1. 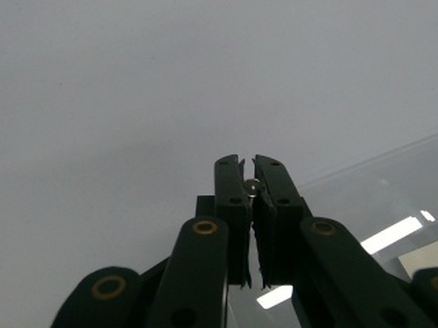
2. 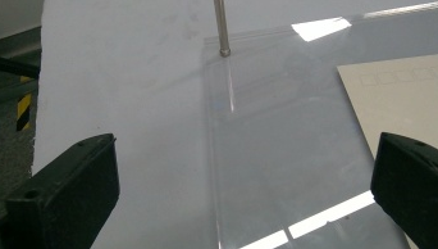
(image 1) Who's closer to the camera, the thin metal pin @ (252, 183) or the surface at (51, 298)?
the thin metal pin @ (252, 183)
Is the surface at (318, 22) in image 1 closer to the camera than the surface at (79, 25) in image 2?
yep
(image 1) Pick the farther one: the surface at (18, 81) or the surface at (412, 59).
the surface at (412, 59)
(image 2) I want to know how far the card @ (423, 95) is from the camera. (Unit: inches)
about 6.3 inches
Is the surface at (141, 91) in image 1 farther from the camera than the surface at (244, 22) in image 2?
nope
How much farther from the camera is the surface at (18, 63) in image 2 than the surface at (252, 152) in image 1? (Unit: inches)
34.4 inches
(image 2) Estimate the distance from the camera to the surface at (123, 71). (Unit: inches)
about 8.0 inches
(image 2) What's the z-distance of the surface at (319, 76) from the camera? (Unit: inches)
about 7.0 inches
